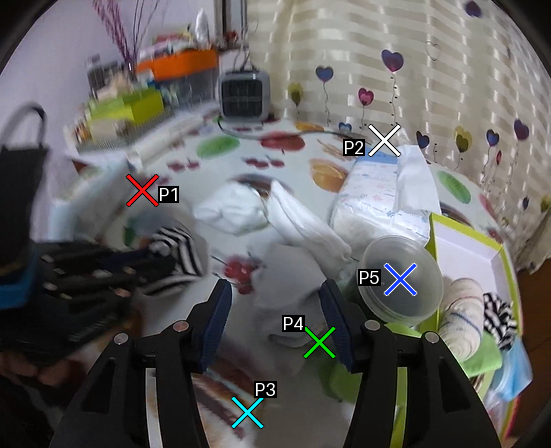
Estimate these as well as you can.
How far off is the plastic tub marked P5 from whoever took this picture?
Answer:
Around 12.0 centimeters.
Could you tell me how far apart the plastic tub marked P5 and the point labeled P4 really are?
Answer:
Around 7.8 centimeters.
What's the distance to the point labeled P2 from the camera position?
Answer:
Around 50.9 centimeters.
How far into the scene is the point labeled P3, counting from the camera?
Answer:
Around 11.0 centimeters.
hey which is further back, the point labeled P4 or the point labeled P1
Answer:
The point labeled P1.
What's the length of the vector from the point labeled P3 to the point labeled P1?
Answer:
Around 32.0 centimeters.
